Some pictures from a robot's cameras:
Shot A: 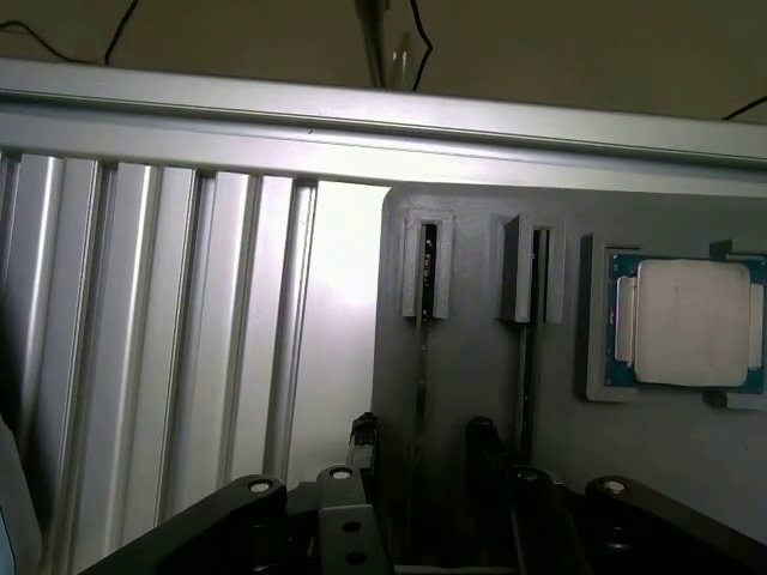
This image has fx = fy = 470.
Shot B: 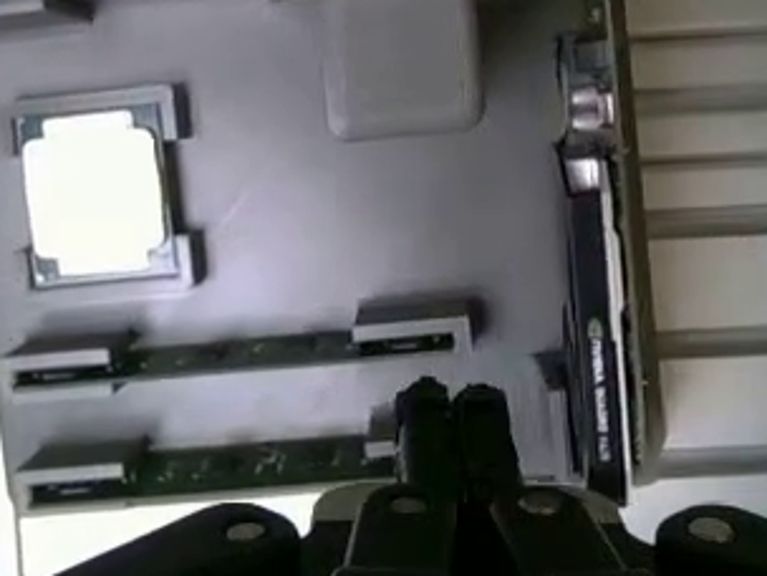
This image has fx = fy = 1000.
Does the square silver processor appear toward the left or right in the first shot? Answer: Right
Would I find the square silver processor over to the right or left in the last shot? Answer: Left
